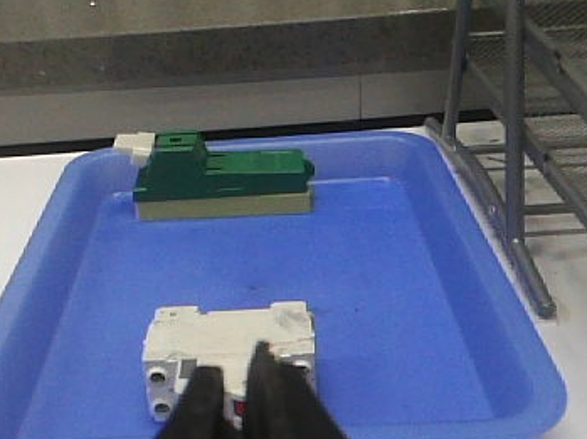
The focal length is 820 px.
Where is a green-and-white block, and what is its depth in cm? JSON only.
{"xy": [216, 180], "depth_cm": 54.5}
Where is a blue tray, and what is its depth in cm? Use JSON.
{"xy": [264, 290], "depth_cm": 47.1}
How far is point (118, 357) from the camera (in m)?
0.421
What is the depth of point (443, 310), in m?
0.438
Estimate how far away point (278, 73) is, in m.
0.668
